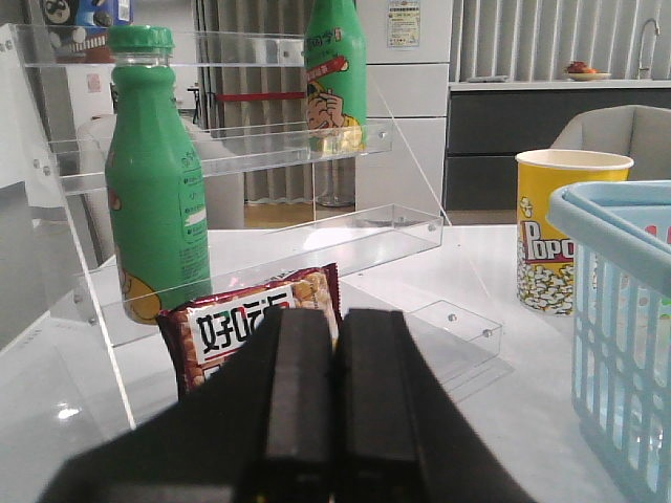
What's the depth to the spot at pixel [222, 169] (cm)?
Looks like 45.0 centimeters.
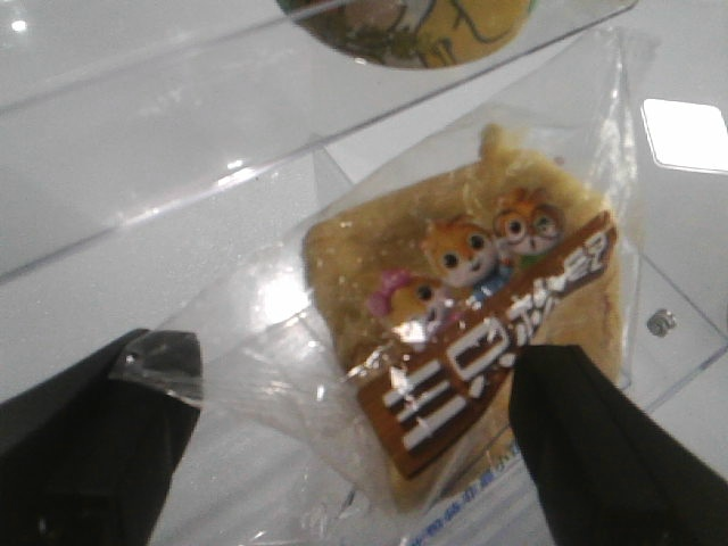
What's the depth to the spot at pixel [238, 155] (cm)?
Looks like 35.8 centimeters.
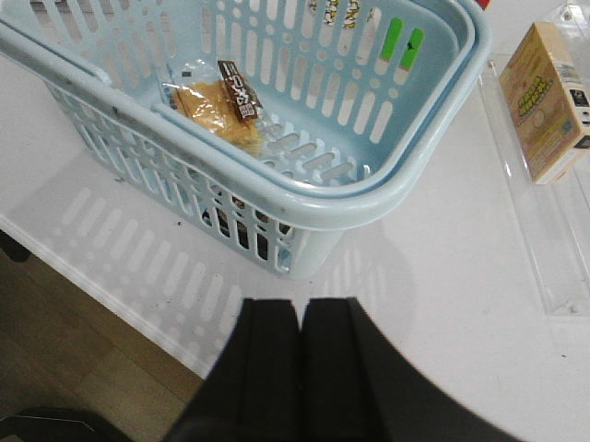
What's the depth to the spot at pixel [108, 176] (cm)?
Looks like 44.1 centimeters.
